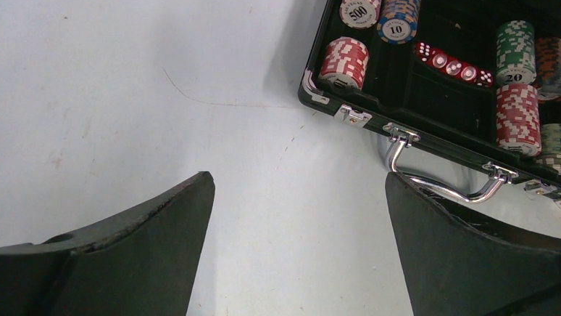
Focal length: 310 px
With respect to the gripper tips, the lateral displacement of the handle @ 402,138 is nine centimetres to the right.
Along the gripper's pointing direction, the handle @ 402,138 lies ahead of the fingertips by nine centimetres.
